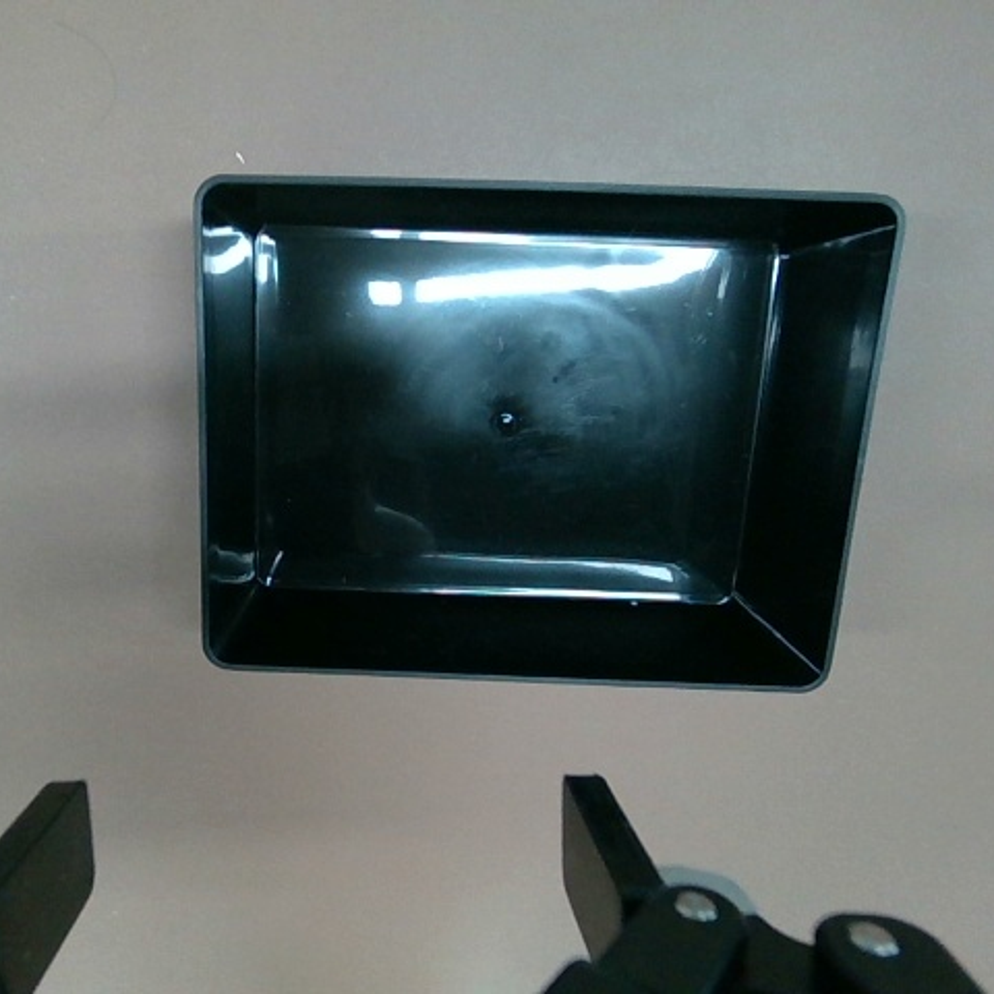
Query: i wonder if the box at (810, 413) is wider than 10cm
Yes or no?
Result: Yes
Query: Range to the box at (810, 413) in cm? Roughly is fine.
Result: 43cm
